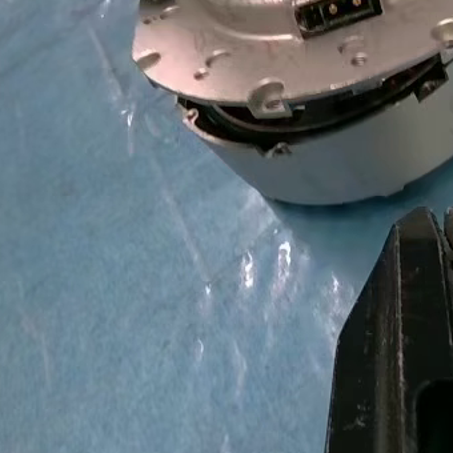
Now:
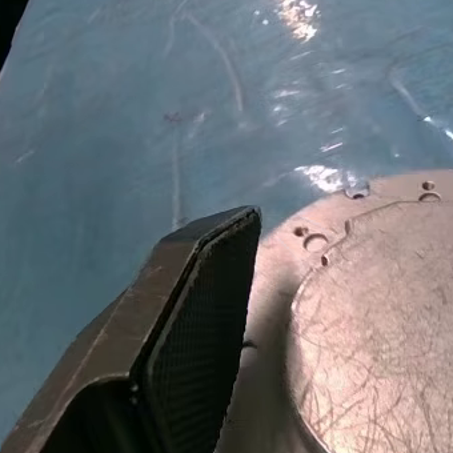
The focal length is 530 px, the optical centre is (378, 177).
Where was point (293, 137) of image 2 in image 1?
out of view
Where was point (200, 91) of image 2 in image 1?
out of view
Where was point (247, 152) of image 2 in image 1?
hidden
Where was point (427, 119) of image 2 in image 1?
out of view
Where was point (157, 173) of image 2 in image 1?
[80, 48]
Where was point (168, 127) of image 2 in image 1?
[79, 17]
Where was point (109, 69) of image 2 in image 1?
[6, 1]
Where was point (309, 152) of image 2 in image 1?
out of view
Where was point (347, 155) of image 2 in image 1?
out of view
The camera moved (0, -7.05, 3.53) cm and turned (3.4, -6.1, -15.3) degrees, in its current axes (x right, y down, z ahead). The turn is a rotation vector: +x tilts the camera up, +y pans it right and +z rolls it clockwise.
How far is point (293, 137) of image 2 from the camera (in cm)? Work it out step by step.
In image 1: out of view, so can't triangulate
Depth: about 20.6 cm
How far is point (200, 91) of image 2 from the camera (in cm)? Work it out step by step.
In image 1: out of view, so can't triangulate
Depth: about 24.7 cm
